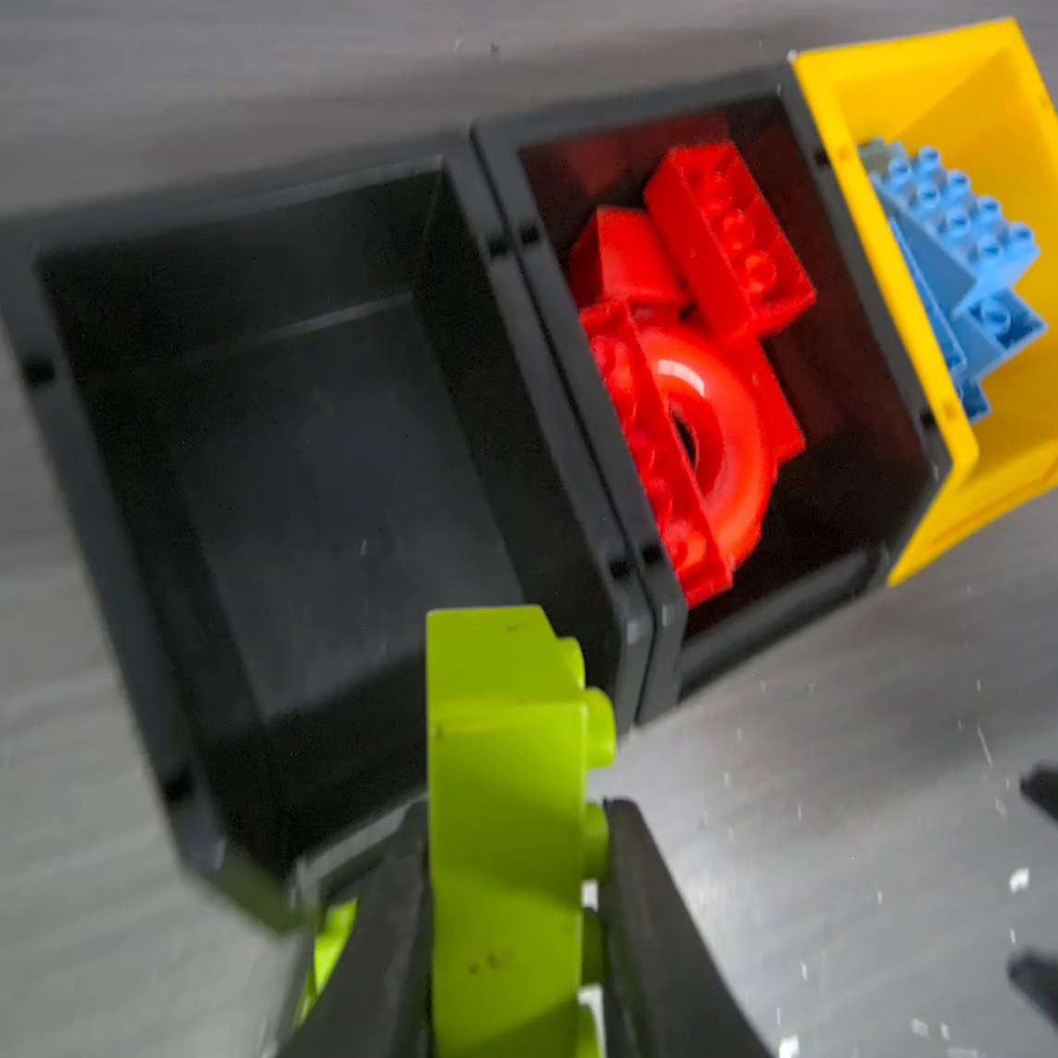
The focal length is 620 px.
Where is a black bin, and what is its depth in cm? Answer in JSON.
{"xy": [307, 415], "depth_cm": 22.3}
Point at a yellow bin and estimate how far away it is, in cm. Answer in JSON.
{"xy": [951, 89], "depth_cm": 26.1}
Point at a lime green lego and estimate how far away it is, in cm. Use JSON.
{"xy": [522, 726], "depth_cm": 7.3}
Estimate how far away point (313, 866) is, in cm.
16.4
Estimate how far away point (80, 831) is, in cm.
18.9
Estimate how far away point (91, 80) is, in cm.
22.2
